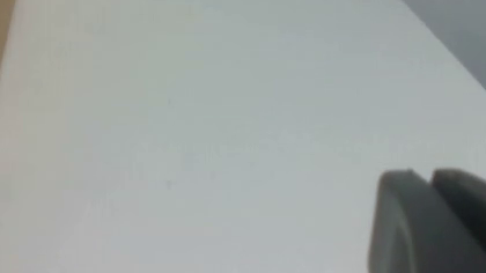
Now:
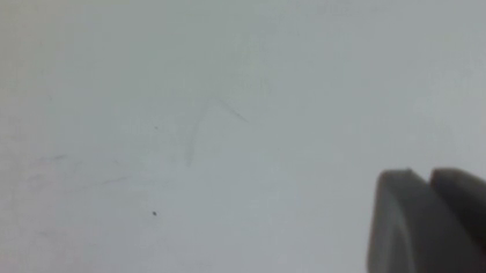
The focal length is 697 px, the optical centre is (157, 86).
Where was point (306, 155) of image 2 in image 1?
out of view
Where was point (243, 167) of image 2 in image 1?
out of view
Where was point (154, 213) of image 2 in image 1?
out of view
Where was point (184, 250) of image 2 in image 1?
out of view
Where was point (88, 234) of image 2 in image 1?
out of view
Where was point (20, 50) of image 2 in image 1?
out of view
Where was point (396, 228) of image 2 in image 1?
on the gripper
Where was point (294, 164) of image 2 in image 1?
out of view
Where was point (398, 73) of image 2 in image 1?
out of view
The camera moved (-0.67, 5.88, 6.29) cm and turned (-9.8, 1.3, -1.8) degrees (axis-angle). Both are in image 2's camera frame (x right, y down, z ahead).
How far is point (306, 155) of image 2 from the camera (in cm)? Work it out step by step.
Same point in image 1: out of view, so can't triangulate
Depth by eye ≈ 30.0 cm
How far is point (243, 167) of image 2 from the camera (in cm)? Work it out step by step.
Same point in image 1: out of view, so can't triangulate
Depth by eye ≈ 29.5 cm
